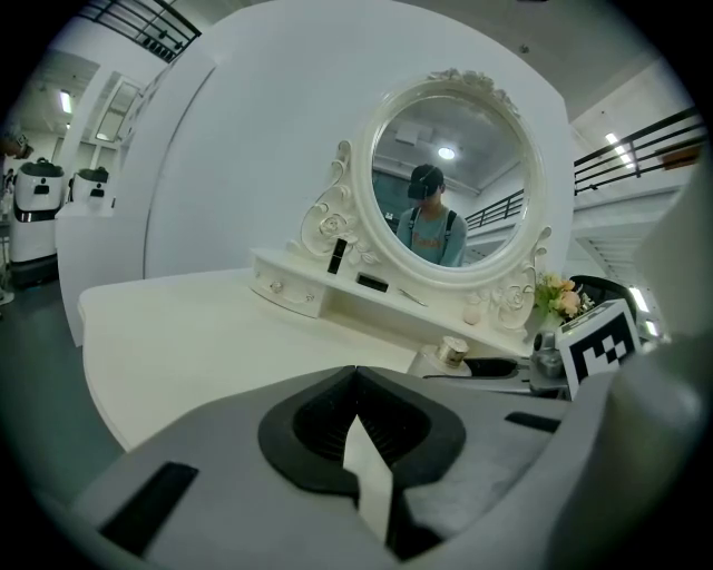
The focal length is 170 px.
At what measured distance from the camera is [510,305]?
33.4 cm

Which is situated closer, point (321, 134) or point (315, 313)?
point (315, 313)

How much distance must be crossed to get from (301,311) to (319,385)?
0.255 m

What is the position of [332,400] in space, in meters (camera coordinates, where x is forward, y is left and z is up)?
(0.077, 0.012, -0.060)

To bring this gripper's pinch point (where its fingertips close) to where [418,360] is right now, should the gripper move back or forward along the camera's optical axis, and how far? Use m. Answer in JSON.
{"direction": "forward", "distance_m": 0.063}

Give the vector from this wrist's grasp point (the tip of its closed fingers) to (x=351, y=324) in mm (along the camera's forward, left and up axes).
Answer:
(252, 17, -32)

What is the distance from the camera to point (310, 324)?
1.005ft

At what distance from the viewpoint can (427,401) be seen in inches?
2.42

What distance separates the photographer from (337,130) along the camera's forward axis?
0.367 meters

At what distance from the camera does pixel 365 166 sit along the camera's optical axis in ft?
1.174

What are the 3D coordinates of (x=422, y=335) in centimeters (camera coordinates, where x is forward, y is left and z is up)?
(39.0, -16.5, -12.4)

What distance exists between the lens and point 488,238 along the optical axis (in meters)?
2.846

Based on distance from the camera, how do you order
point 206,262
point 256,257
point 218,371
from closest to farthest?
point 218,371 < point 256,257 < point 206,262

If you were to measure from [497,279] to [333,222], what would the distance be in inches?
16.65

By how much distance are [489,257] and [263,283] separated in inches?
20.86

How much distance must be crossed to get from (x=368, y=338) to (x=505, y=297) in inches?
14.20

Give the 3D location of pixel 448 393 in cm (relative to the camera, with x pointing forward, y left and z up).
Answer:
(6.6, -4.4, -5.2)

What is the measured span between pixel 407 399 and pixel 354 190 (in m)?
0.407

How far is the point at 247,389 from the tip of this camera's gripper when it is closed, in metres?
0.137

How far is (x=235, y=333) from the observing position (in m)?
0.209

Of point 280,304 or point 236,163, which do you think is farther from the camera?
point 236,163

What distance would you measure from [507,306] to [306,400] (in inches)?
19.32

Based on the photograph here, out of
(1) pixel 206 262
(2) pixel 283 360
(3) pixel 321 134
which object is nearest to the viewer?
(2) pixel 283 360

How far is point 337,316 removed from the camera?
37.2 cm

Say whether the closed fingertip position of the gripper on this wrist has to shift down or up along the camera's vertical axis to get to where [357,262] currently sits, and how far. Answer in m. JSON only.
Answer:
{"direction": "up", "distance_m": 0.110}

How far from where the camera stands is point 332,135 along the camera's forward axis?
1.218 ft

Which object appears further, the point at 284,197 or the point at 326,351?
the point at 284,197
